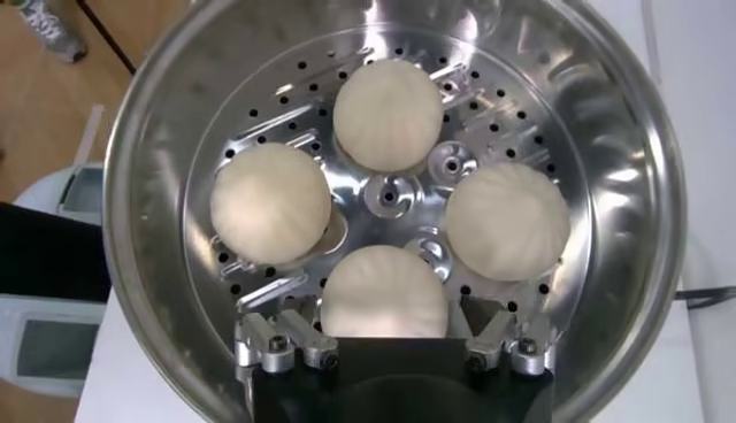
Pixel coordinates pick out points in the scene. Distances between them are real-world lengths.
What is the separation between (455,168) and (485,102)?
0.189 feet

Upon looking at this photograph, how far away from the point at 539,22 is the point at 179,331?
0.283 metres

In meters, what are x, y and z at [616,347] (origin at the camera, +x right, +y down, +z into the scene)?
(0.110, 0.059, 0.171)

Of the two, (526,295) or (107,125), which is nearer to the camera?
(526,295)

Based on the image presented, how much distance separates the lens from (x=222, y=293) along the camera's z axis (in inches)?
9.45

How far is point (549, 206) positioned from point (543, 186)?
0.012 metres

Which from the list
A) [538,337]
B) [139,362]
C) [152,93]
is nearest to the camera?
[538,337]

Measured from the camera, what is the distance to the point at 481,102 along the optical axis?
0.285 metres

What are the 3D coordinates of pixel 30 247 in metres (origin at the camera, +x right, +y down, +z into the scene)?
(-0.649, 0.060, 0.718)

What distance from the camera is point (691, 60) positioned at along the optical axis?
433 millimetres

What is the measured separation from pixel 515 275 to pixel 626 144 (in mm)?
96

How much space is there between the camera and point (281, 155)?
0.232 meters

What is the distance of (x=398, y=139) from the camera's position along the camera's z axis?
0.819 ft

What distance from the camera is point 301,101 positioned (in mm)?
283

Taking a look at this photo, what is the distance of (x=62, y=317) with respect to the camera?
0.866 metres

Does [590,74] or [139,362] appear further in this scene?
[139,362]

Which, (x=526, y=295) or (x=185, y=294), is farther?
(x=526, y=295)

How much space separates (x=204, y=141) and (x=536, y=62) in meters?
0.238

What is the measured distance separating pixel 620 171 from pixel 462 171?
0.095 metres

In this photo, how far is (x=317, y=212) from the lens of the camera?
235mm

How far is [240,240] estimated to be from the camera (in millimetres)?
227

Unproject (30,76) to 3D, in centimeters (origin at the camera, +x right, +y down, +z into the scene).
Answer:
(-124.2, -50.7, 137.6)

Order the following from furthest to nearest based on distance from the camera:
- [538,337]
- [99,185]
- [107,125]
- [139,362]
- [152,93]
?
[107,125]
[99,185]
[139,362]
[152,93]
[538,337]
